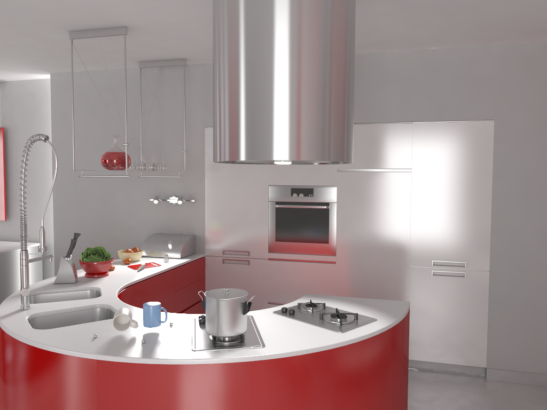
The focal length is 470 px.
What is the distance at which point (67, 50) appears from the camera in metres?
3.83

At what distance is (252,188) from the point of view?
418 cm

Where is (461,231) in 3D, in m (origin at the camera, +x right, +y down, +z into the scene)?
(1.49, 0.21, 3.74)

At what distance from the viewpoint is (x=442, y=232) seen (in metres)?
3.78

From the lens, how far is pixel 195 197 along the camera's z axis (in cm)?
433

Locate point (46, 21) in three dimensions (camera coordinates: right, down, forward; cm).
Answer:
(-150, -121, 312)

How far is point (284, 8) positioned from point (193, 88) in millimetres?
2562

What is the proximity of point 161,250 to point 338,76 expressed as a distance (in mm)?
2669

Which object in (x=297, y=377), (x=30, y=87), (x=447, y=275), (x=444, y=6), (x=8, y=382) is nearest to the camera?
(x=297, y=377)

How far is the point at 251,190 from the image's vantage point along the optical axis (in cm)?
418

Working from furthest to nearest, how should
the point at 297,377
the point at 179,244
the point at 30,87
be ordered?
1. the point at 30,87
2. the point at 179,244
3. the point at 297,377

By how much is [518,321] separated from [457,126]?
5.18 ft

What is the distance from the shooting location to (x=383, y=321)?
233cm

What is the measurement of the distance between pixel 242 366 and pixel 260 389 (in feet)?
0.41

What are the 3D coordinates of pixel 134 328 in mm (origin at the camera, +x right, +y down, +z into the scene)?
(-642, 573, 2194)

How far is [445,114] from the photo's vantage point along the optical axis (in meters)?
3.72

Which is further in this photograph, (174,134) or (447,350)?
(174,134)

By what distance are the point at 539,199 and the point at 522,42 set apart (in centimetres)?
118

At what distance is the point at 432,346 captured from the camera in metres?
3.84

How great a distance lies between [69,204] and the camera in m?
4.70

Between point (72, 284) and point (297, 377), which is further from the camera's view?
point (72, 284)

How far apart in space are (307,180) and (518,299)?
1.90 metres

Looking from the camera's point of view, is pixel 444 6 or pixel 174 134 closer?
pixel 444 6
